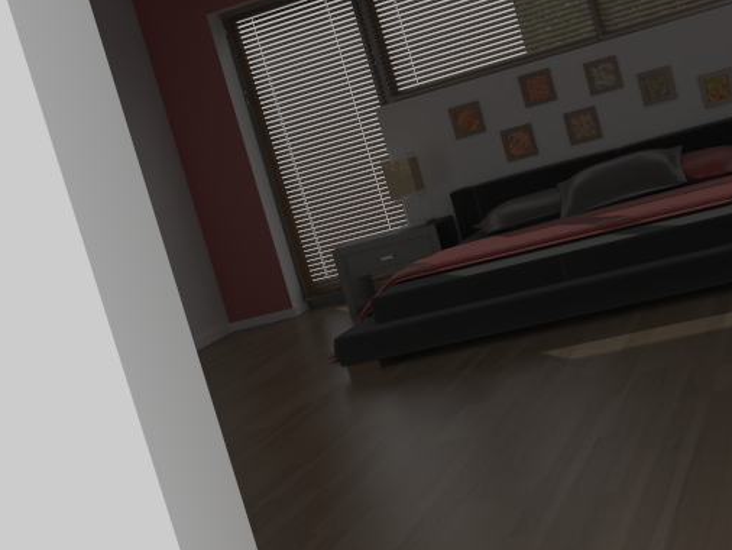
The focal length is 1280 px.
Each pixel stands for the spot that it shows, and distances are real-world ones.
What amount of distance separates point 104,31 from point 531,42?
2.73m

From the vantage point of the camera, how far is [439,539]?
325 cm

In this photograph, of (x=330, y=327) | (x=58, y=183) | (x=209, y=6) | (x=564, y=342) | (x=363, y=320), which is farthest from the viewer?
(x=209, y=6)

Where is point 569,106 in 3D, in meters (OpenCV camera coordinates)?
(1.24, -1.03, 7.78)

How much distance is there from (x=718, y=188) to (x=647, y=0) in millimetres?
2251

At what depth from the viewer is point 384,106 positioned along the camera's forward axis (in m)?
8.18

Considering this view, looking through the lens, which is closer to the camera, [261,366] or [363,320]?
[363,320]

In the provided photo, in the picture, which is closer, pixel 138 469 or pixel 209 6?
pixel 138 469

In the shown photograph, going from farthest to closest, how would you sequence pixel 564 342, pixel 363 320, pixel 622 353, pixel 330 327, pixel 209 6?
pixel 209 6, pixel 330 327, pixel 363 320, pixel 564 342, pixel 622 353

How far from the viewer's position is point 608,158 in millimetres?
7571

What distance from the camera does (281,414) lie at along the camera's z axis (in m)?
5.48

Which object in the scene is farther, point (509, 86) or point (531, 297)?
point (509, 86)

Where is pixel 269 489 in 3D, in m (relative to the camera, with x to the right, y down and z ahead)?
(-0.32, 0.71, 4.26)

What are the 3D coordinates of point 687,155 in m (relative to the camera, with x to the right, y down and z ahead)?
(1.79, -0.66, 7.07)

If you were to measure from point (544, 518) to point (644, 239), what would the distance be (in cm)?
255

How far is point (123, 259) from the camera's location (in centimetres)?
182

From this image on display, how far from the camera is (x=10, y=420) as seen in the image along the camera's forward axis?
1.84 metres

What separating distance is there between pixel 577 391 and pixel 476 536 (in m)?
1.29

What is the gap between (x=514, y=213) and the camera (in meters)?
7.21

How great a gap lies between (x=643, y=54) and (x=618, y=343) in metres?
3.14

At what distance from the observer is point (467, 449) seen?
4036mm

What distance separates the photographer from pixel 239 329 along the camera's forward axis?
8.93 metres

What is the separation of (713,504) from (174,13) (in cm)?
651
